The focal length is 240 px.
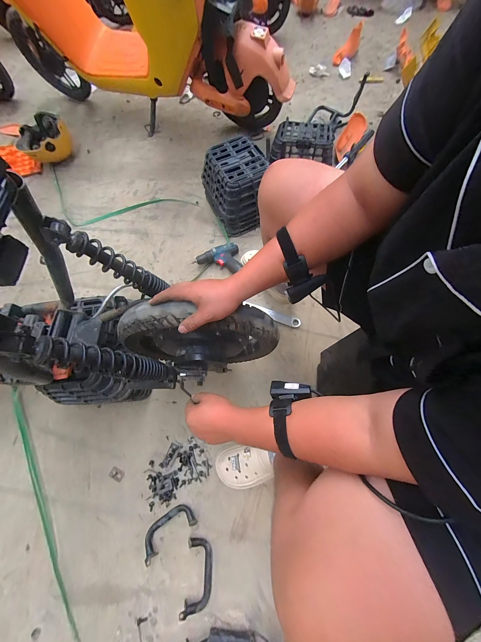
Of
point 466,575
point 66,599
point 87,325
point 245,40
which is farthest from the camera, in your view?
point 245,40

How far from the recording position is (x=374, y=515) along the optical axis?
0.831 feet

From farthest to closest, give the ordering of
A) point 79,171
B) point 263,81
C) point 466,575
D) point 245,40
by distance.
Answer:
point 79,171
point 263,81
point 245,40
point 466,575

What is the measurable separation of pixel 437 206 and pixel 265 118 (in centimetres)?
146.6

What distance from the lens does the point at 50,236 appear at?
0.380m

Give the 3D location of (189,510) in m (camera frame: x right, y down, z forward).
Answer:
(-0.143, 0.533, 0.671)

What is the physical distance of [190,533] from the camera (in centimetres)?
66.2

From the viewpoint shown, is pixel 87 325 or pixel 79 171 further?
pixel 79 171

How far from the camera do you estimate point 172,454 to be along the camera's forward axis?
74.1 centimetres

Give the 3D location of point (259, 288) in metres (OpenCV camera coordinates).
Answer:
(0.033, -0.056, 0.411)

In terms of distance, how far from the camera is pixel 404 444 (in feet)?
0.897

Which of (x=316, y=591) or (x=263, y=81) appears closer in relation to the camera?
(x=316, y=591)

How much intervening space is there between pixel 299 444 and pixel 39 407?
2.953 feet

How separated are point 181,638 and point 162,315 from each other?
81.5cm

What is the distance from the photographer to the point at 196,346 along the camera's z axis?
1.797 feet

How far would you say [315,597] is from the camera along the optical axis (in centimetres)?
22.7

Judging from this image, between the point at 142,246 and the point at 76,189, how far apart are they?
1.715 feet

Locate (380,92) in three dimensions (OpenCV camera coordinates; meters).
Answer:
(0.857, -1.399, 1.432)

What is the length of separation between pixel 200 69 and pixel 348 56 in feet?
3.997

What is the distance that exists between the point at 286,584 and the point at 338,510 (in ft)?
0.299

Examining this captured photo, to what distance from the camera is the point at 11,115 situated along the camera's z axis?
1510 mm

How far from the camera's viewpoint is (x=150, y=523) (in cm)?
67.3

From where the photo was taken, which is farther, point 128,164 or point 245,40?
point 128,164
